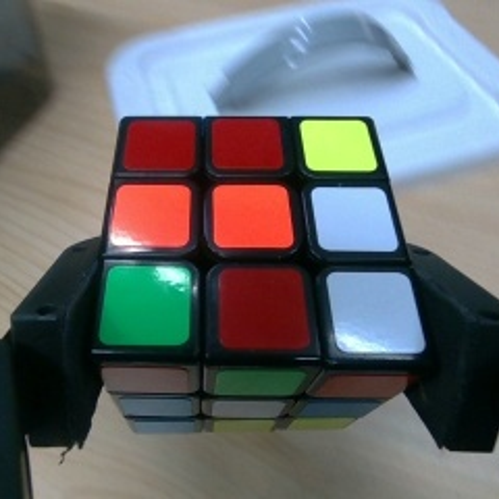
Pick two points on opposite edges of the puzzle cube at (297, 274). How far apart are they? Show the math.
Real span ~ 5.5 cm
Endpoints: (102, 274), (412, 274)
Apparent span = 412 - 102 = 310 px
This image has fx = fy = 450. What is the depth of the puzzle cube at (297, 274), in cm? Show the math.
Depth = focal length * real span / apparent span = 450 * 5.5 / 310 = 8.0 cm
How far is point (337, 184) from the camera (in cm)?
9.0
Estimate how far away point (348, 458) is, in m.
0.17
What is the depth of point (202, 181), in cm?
9.2
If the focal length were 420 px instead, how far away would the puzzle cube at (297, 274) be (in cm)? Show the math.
Depth = focal length * real span / apparent span = 420 * 5.5 / 310 = 7.5 cm
